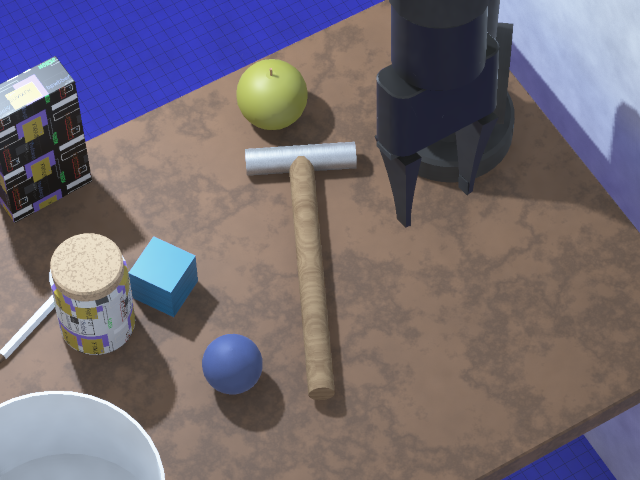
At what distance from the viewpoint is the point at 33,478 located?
1.965 metres

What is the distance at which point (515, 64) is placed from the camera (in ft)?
7.767

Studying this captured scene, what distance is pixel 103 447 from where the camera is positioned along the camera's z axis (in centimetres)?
195.5

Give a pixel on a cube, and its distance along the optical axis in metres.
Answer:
(163,276), 2.030 metres

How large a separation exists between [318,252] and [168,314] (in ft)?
0.514

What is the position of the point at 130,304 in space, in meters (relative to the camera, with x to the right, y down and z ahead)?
(-0.178, 0.061, 2.010)

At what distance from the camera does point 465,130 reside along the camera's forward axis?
1.692m

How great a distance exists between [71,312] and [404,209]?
16.28 inches

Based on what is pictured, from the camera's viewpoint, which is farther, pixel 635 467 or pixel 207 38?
pixel 207 38

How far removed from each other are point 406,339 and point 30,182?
396 mm

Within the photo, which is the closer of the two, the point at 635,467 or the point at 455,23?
the point at 455,23

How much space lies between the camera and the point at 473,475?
1.969 metres

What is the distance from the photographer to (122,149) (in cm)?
216.6

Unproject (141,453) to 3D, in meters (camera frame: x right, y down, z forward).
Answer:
(-0.159, 0.190, 1.907)

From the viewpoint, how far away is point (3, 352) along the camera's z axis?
2.029m

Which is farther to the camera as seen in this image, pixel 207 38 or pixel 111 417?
pixel 207 38

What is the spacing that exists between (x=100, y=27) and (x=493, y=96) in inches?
58.48

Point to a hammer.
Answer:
[308, 243]

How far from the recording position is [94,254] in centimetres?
196.5
